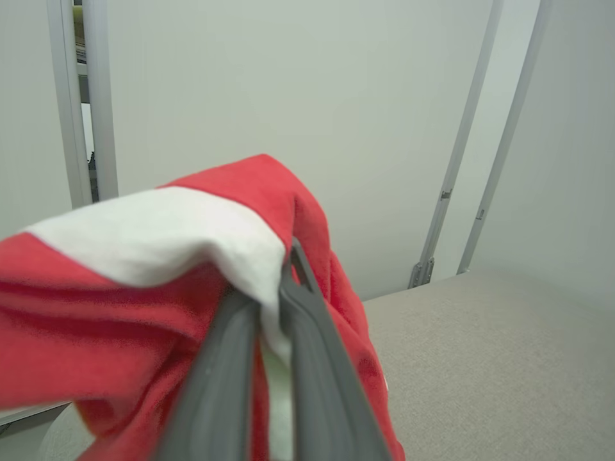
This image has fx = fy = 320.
Let me know the depth of the point at 418,159. Give it in metres. Roughly is fine. -> About 1.00 m.
Depth to the seat at 508,359, please. Give it in metres. Roughly is fine. -> Roughly 0.54 m from the viewpoint.
How far from the camera would you say the point at 389,92 is in metres? Roughly is fine. -> Roughly 0.82 m.
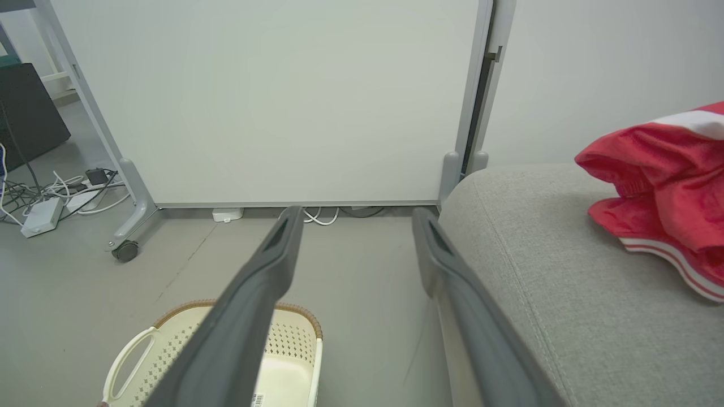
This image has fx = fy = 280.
Let me know the depth of the point at 587,375. Give it in metres. Roughly is fine. -> About 0.20 m.
Depth to the grey seat at 537,271, please. Give it in metres. Roughly is fine. -> Roughly 0.28 m from the viewpoint.
How far from the camera would you say the point at 623,261 is in metres? Roughly is fine. -> Roughly 0.26 m.
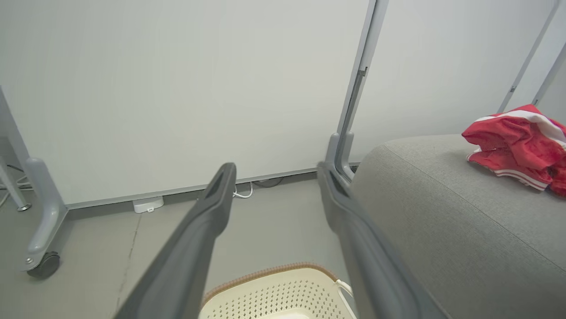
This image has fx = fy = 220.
Let me know the depth of the partition at 177,89. Give it in metres. Roughly is fine. -> About 0.60 m.
Depth to the seat at 464,231, please. Give it in metres. Roughly is fine. -> Roughly 0.40 m from the viewpoint.
How far from the camera would you say the point at 287,235 is in metres? Roughly is fine. -> Roughly 0.72 m.
